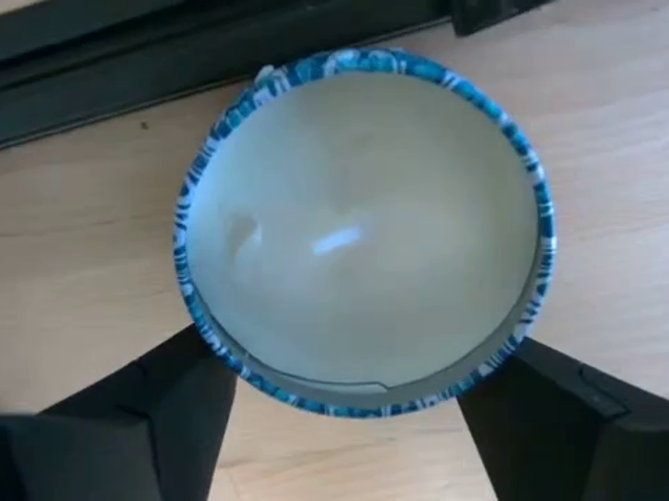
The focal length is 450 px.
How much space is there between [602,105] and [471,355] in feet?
0.199

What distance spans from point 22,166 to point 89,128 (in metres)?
0.019

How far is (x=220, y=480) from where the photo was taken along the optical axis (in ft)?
0.433

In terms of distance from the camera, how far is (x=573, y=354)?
0.118m

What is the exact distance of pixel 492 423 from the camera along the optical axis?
0.283 ft

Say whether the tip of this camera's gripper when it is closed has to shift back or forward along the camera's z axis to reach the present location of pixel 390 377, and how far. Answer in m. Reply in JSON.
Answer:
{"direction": "back", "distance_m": 0.029}

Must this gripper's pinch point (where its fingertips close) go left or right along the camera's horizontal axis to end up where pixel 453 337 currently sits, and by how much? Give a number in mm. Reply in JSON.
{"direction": "right", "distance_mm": 17}

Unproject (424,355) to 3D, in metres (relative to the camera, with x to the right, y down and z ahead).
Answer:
(0.016, 0.018, 0.080)

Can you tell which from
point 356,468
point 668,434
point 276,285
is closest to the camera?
point 668,434

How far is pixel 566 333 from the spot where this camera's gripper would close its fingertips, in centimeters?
5.4

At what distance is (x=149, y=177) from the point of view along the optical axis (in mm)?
101

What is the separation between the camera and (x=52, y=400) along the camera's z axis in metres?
0.122

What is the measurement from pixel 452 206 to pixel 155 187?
0.066 m

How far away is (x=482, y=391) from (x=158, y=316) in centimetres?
7.8

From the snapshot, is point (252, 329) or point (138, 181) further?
point (138, 181)

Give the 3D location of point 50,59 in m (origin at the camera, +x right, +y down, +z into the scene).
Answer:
(-0.050, -0.034, 0.076)

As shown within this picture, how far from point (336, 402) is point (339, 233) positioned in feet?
0.095

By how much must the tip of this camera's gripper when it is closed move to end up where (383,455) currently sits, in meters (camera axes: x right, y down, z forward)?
(0.011, 0.040, 0.019)

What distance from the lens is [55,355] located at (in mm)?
117

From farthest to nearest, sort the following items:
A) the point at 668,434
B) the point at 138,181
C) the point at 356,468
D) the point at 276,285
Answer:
the point at 356,468
the point at 138,181
the point at 276,285
the point at 668,434

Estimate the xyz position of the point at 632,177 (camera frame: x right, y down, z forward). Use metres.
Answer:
(0.065, -0.016, 0.102)

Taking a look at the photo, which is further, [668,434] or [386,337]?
[386,337]

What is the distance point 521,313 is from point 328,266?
0.106ft

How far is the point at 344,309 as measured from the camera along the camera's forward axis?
81 millimetres

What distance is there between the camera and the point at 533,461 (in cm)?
7.5

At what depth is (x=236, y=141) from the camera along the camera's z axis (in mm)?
68
